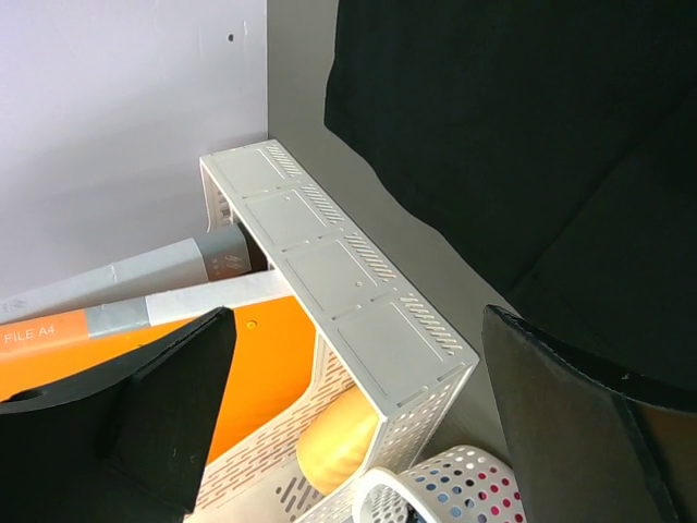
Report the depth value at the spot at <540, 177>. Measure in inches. About 8.6 in.
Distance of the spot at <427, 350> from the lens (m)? About 0.312 m.
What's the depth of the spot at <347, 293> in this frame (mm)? About 340 mm.
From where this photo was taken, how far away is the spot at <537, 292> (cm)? About 24.1 cm.
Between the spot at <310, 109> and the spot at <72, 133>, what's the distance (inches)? About 8.5 in.
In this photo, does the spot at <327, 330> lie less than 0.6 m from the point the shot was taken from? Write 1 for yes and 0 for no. 1
